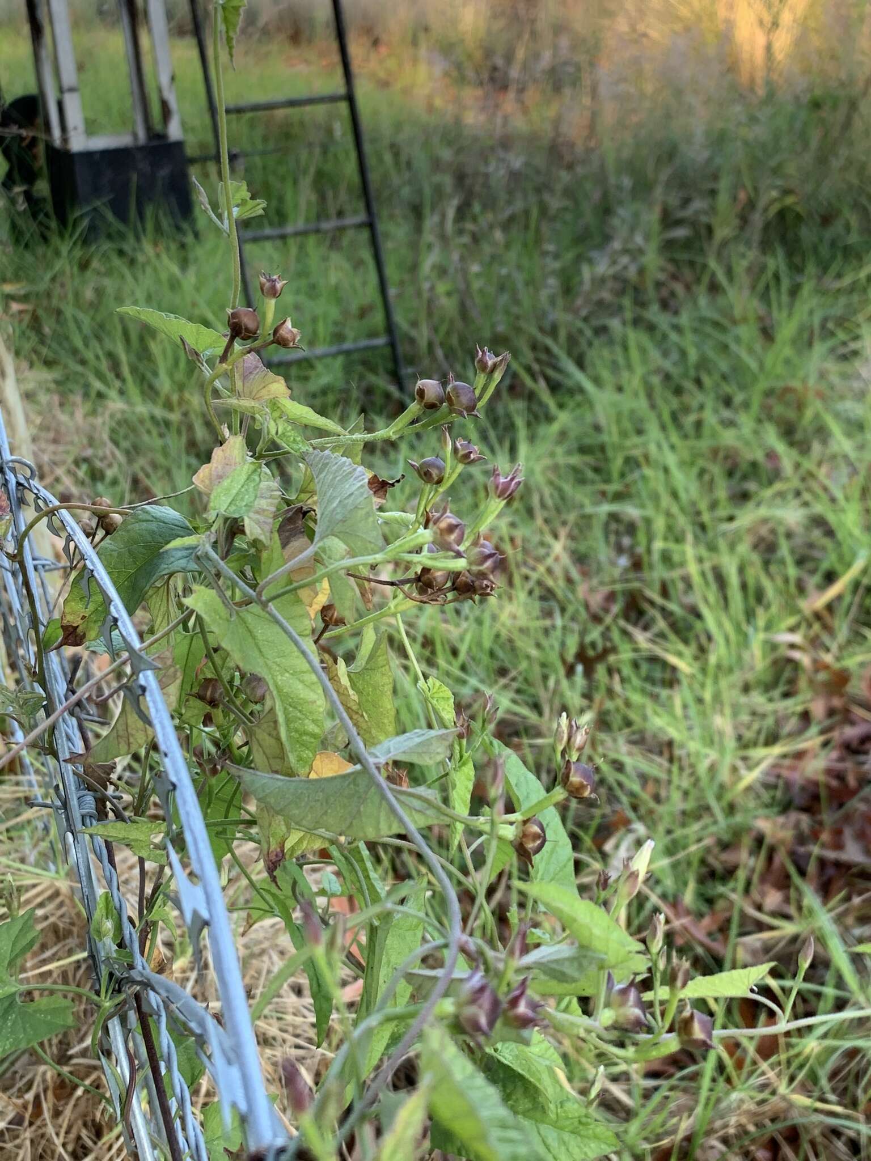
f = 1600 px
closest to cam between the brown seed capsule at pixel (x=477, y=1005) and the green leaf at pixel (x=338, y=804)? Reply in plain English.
The brown seed capsule is the nearer one.
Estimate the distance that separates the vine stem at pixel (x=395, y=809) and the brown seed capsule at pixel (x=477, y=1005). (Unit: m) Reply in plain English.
0.060 meters
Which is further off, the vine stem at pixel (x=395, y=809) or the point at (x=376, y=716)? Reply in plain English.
The point at (x=376, y=716) is further.
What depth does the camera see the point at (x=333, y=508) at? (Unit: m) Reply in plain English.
Estimated at 0.429 meters.
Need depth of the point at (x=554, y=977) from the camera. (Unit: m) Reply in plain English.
Looks like 0.389 meters.
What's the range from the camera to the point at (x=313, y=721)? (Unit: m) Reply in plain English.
Looks like 0.443 meters.
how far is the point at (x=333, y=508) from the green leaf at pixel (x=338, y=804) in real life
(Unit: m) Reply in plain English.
Estimated: 0.079 meters.
